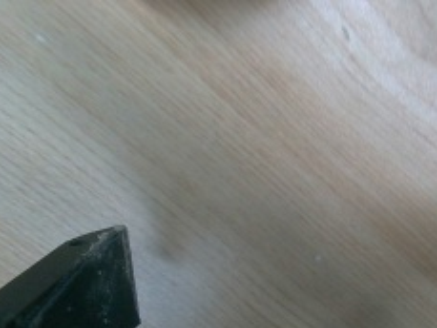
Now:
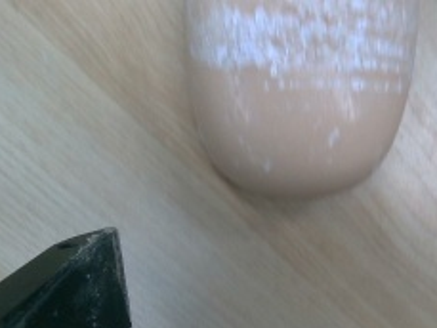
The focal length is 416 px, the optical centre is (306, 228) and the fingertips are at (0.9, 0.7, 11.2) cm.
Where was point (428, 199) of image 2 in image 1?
[410, 5]
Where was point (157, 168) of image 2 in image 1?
out of view
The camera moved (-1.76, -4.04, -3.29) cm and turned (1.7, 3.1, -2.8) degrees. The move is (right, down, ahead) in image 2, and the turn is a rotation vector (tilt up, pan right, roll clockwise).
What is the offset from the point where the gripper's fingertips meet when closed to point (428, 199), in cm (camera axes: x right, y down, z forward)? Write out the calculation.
Same point in image 1: (410, 5)
Lens distortion: small
Without the rotation = (410, 5) rotated by (-1.7, -3.1, 2.8) degrees = (395, 28)
Parallax in y = 28 - 199 = -171 px
Pixels from centre = 28 - 228 = -200 px
Depth = (focal length * move down - pixels from centre * move ahead) / parallax = (416 * (-4.04) - (-200) * (-3.29)) / (-171) = (-1680.64 - 658) / (-171) = -2338.64 / (-171) = 13.7 cm
Right of the camera = (x - centre x) * depth / focal length = (428 - 306) * 13.7 / 416 = 4.0 cm
Down from the camera = (y - centre y) * depth / focal length = (199 - 228) * 13.7 / 416 = -1.0 cm
From the fingertips = (right, down, depth) - fingertips = (4.0, -1.0, 13.7) - (0.9, 0.7, 11.2) = (3.1, -1.7, 2.5) cm
Between the fingers? no
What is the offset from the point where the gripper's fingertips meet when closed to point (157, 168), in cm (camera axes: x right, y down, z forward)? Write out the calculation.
Same point in image 1: out of view, so can't triangulate
Depth: about 12.3 cm
Right of the camera = (x - centre x) * depth / focal length = (157 - 306) * 12.3 / 416 = -4.4 cm
Down from the camera = (y - centre y) * depth / focal length = (168 - 228) * 12.3 / 416 = -1.8 cm
From the fingertips = (right, down, depth) - fingertips = (-4.4, -1.8, 12.3) - (0.9, 0.7, 11.2) = (-5.3, -2.5, 1.1) cm
Between the fingers? no
